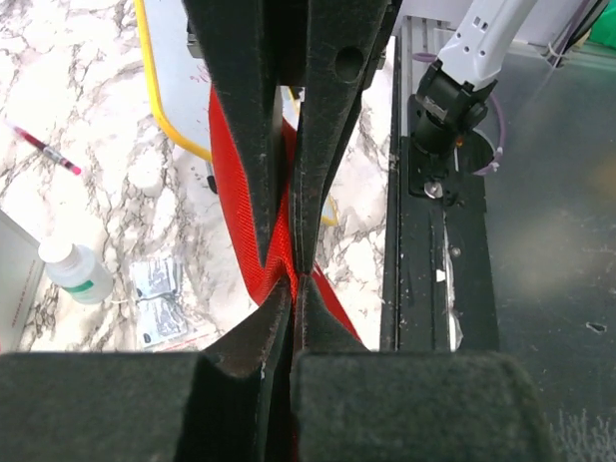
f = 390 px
Between the point at (559, 152) and the point at (551, 402), which is further from where the shot was taken?

It's the point at (559, 152).

Assess if the point at (314, 151) is at a larger distance from the camera than the point at (612, 307).

No

Camera distance of the point at (490, 298)? Measure in millimeters.

Roughly 494 mm from the viewpoint.

how far away is the point at (118, 339) from the camera in this shot
Measure in millimeters.

429 mm, roughly.

How far away does the point at (239, 289) sit from the point where this was shot? Measure in millimeters.

Close to 469 mm.

